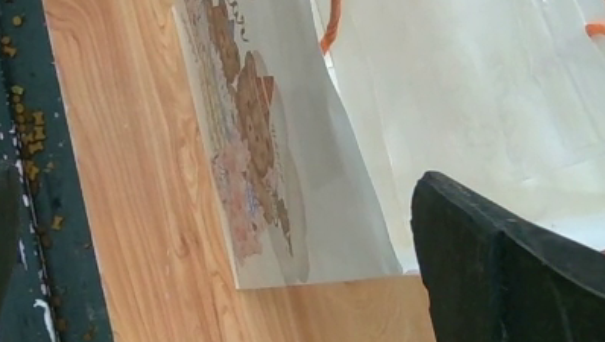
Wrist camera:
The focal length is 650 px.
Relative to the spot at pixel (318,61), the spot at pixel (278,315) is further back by 247 millimetres.
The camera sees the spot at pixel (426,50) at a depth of 361 millimetres.
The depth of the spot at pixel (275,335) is 453 millimetres.
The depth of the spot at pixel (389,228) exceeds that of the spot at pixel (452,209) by 73 millimetres.
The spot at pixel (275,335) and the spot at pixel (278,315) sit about 13 millimetres from each other.
